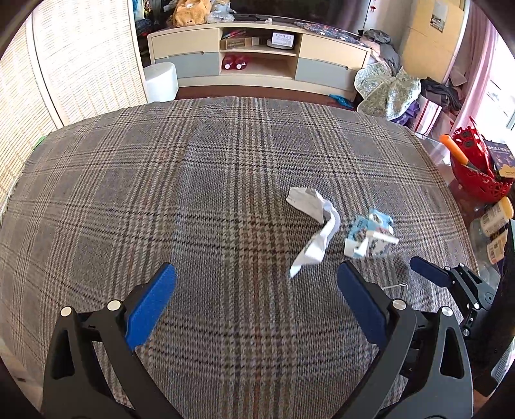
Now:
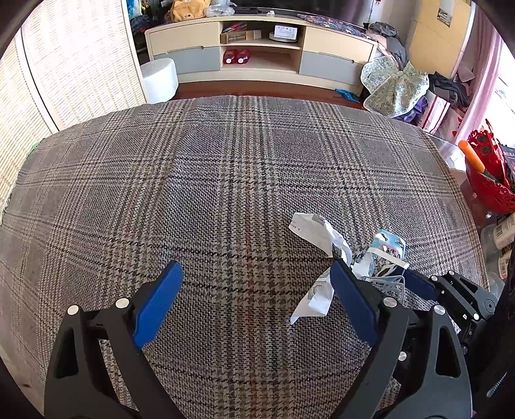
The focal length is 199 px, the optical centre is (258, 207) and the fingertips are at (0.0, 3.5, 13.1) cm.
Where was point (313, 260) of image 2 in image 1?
[308, 226]
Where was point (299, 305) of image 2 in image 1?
[297, 258]
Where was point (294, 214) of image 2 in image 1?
[291, 189]
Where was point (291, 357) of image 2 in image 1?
[292, 310]
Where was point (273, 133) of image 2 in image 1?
[272, 128]
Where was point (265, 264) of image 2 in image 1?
[267, 228]
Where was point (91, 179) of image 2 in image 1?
[107, 163]
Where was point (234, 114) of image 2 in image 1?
[238, 112]
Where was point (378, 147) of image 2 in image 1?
[364, 141]
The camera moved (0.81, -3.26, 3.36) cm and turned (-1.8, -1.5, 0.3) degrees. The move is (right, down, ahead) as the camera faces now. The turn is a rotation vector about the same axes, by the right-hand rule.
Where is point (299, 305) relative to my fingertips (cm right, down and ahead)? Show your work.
Match in image 1: (297, 258)
Lens distortion: too large to triangulate
Depth ≈ 12.5 cm
Right of the camera ≈ 2.9 cm
Down from the camera ≈ 6.8 cm
Offset = (right, down, depth) − fingertips = (2.9, 6.8, 12.5) − (0.0, 3.5, 13.1) = (2.9, 3.3, -0.6) cm
Between the fingers? no
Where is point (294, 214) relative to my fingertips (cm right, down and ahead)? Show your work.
Match in image 1: (291, 189)
Lens distortion: small
Without the rotation = (291, 189) rotated by (1.8, 1.5, -0.3) degrees = (296, 182)
Parallax in y = 182 − 214 = -32 px
Pixels from centre = 182 − 207 = -25 px
Depth = (focal length × move down − pixels from centre × move ahead) / parallax = (199 × (-3.26) − (-25) × 3.36) / (-32) = (-648.74 − (-84)) / (-32) = -564.74 / (-32) = 17.6 cm
Right of the camera = (x − centre x) × depth / focal length = (294 − 258) × 17.6 / 199 = 3.2 cm
Down from the camera = (y − centre y) × depth / focal length = (214 − 207) × 17.6 / 199 = 0.6 cm
Offset = (right, down, depth) − fingertips = (3.2, 0.6, 17.6) − (0.0, 3.5, 13.1) = (3.2, -2.9, 4.5) cm
Between the fingers? no
